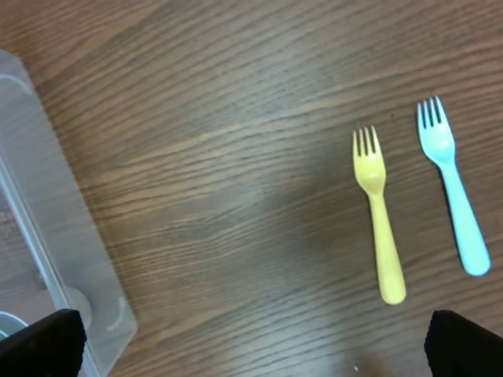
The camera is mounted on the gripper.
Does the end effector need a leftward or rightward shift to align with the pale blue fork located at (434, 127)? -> I'm going with right.
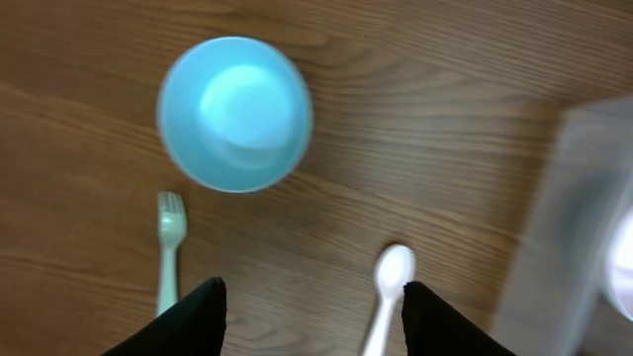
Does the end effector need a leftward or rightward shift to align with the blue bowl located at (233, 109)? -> I'm going with left.
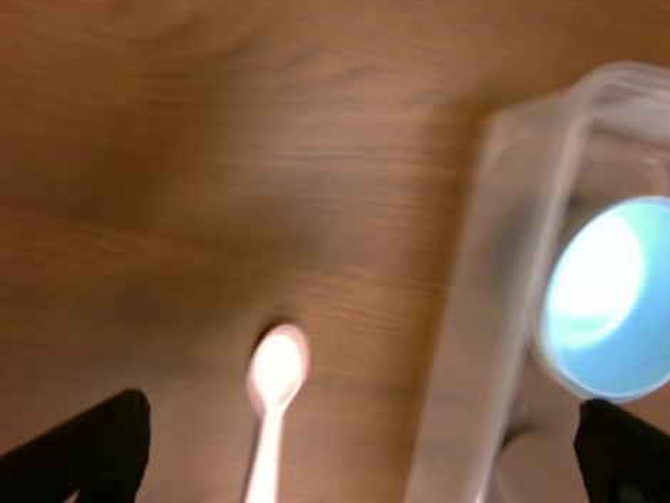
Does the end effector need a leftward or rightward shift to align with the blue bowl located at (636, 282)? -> I'm going with right.
